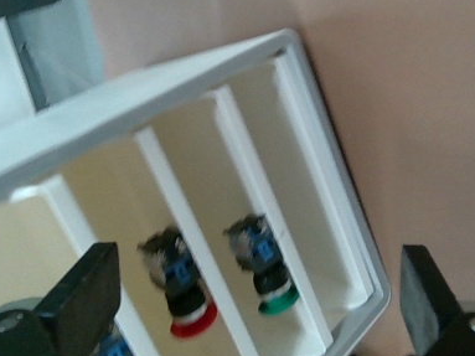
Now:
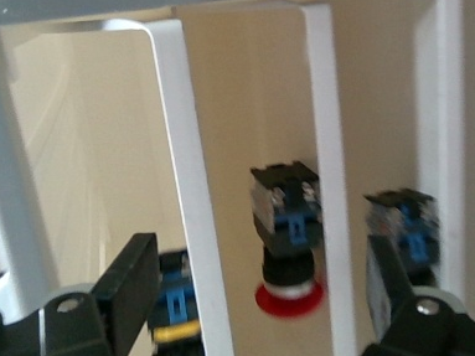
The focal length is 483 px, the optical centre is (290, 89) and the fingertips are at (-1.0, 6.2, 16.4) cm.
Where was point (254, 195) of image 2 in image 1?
[146, 261]
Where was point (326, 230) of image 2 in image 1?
[199, 264]
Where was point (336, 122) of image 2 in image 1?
[180, 195]
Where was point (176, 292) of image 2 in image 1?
[113, 349]
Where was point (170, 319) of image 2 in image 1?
out of view
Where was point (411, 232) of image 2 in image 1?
[258, 243]
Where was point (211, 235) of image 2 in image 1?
[127, 303]
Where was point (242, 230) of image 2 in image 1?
[146, 290]
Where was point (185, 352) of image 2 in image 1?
out of view
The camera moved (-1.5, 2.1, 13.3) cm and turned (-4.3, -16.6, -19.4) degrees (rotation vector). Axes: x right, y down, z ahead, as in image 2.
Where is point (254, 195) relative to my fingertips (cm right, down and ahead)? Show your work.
Same point in image 1: (146, 261)
Lens distortion: small, but the parallax is too slight for a reliable depth
Depth by eye ≈ 25.6 cm
Right of the camera = (x - centre x) · depth / focal length = (254 - 290) · 25.6 / 483 = -1.9 cm
Down from the camera = (y - centre y) · depth / focal length = (195 - 89) · 25.6 / 483 = 5.6 cm
From the fingertips = (right, down, depth) - fingertips = (-1.9, 5.6, 25.6) - (-1.0, 6.2, 16.4) = (-0.9, -0.6, 9.2) cm
Between the fingers? no
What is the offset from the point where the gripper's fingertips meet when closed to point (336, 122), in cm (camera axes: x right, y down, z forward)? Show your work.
Same point in image 1: (180, 195)
Lens distortion: small
With the camera's turn undone = (180, 195) rotated by (4.3, 16.6, 19.4) degrees = (298, 138)
Shift in x = 298 - 336 = -38 px
Pixels from centre = 298 - 290 = 8 px
Depth = (focal length · move right - pixels from centre · move ahead) / shift = (483 · (-1.5) - 8 · 13.3) / (-38) = (-724.5 - 106.4) / (-38) = -830.9 / (-38) = 21.9 cm
Right of the camera = (x - centre x) · depth / focal length = (336 - 290) · 21.9 / 483 = 2.1 cm
Down from the camera = (y - centre y) · depth / focal length = (122 - 89) · 21.9 / 483 = 1.5 cm
From the fingertips = (right, down, depth) - fingertips = (2.1, 1.5, 21.9) - (-1.0, 6.2, 16.4) = (3.1, -4.7, 5.5) cm
Between the fingers? no
